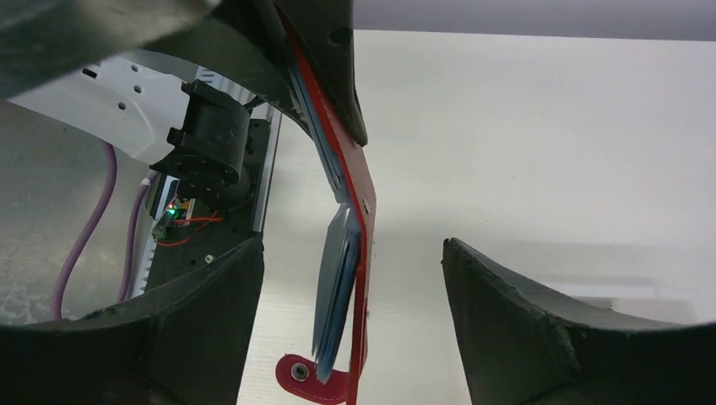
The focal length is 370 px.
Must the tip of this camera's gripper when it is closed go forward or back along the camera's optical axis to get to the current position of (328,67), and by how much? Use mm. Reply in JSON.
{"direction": "back", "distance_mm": 23}

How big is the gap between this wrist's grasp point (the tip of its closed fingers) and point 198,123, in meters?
0.215

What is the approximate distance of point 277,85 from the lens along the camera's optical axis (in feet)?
0.427

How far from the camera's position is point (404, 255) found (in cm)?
40.3

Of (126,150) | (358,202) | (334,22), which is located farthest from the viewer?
(126,150)

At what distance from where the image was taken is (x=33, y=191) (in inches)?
17.25

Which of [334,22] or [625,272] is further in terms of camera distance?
[625,272]

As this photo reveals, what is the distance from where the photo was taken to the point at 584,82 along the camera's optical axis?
1.610ft

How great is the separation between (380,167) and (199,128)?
0.710ft

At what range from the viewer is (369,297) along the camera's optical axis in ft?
1.268

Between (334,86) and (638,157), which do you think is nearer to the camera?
(334,86)

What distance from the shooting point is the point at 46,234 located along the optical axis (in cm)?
41.7

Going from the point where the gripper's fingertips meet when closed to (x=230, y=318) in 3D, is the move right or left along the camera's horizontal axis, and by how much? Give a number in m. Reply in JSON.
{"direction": "left", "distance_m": 0.034}

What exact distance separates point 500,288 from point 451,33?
52.5 cm

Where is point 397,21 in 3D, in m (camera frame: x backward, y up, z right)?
(-0.557, 0.280, 0.063)

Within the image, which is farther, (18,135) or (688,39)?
(688,39)

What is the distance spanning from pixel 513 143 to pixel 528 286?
0.405 metres

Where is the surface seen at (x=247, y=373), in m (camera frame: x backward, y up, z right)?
(-0.362, -0.169, -0.108)

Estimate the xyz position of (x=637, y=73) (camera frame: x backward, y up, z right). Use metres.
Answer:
(-0.495, 0.178, 0.385)

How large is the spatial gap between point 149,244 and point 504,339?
424 mm

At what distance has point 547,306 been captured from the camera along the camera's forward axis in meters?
0.078

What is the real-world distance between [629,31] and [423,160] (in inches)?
15.85

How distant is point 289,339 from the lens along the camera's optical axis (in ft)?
1.220

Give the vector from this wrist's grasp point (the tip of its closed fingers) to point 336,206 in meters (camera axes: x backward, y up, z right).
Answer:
(-0.278, 0.014, -0.021)

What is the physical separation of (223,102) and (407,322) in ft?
0.909

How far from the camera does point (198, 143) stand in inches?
11.57

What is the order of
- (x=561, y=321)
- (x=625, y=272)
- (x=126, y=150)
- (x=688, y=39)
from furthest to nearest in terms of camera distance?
(x=688, y=39), (x=625, y=272), (x=126, y=150), (x=561, y=321)
